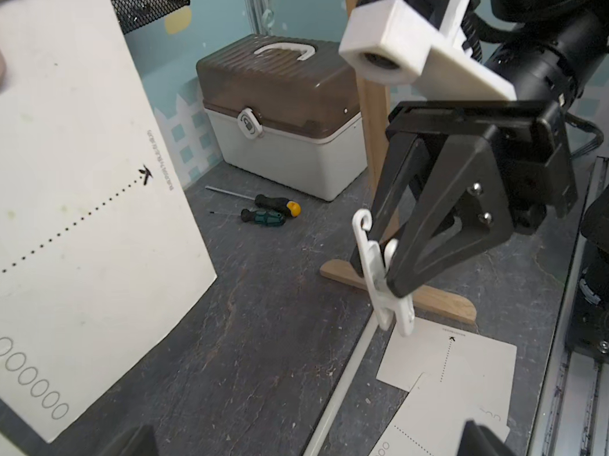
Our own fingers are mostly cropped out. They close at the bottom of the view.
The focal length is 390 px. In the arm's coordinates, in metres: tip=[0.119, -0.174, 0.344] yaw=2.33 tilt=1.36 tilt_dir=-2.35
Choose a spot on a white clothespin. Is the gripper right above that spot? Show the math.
White clothespin: at (379, 278)
Going straight down, the gripper lands: below the image
Gap right in the image ≈ 0.032 m
Gap up in the image ≈ 0.093 m
Image right, in the arm's axes = (cos(yaw), sin(yaw)) = (cos(2.33), sin(2.33)) = (-0.688, 0.725)
Image up, in the arm's axes = (-sin(yaw), cos(yaw)) = (-0.725, -0.688)
Move = gap right * image right + gap up * image up = 0.032 * (-0.688, 0.725) + 0.093 * (-0.725, -0.688) = (-0.089, -0.041) m
Goal = tip + move = (0.119, -0.174) + (-0.089, -0.041) = (0.030, -0.215) m
Length of the move = sqrt((-0.089)^2 + (-0.041)^2) = 0.098 m
Lined up (within 0.02 m)? 0.098 >= 0.02, so no
